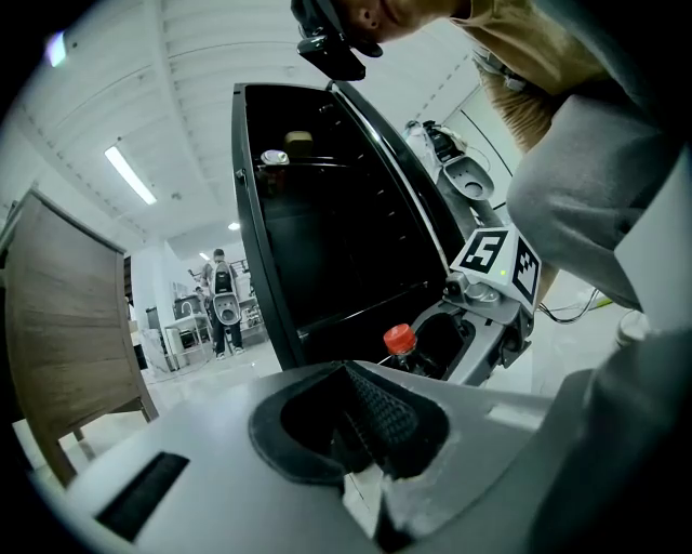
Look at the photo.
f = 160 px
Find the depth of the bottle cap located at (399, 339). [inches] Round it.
That's 6 inches.
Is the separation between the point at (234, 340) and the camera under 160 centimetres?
No.
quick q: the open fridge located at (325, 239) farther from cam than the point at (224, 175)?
No.
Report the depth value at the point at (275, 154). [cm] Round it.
I'd say 30 centimetres.
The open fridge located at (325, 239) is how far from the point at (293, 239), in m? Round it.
~0.11 metres
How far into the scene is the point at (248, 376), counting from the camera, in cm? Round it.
Somewhere near 96 centimetres.
